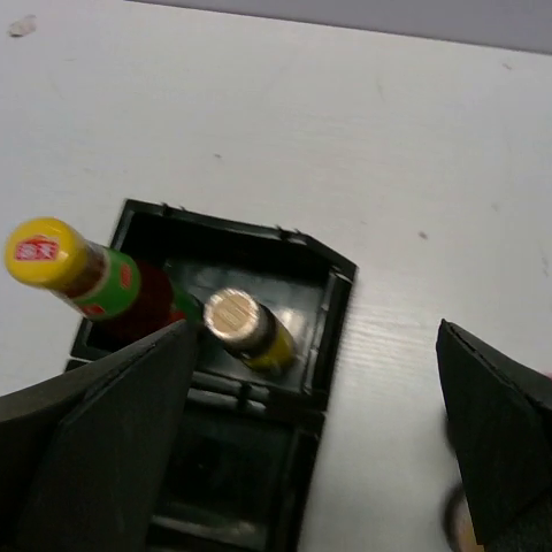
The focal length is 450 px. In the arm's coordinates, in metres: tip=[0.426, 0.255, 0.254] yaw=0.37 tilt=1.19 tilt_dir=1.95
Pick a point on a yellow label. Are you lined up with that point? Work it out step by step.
Yellow label: pixel (273, 352)
Going straight down, the gripper lands at: (332, 385)
Gap right in the image ≈ -0.036 m
Gap up in the image ≈ 0.015 m
Image right, in the arm's axes = (cos(yaw), sin(yaw)) = (cos(0.37), sin(0.37)) = (0.932, 0.362)
Image up, in the arm's axes = (-sin(yaw), cos(yaw)) = (-0.362, 0.932)
Move = gap right × image right + gap up × image up = -0.036 × (0.932, 0.362) + 0.015 × (-0.362, 0.932) = (-0.039, 0.001) m
Goal = tip + move = (0.426, 0.255) + (-0.039, 0.001) = (0.387, 0.256) m
Distance to move = √((-0.039)² + 0.001²) = 0.039 m
Lined up (within 0.02 m)? 0.039 ≥ 0.02, so no
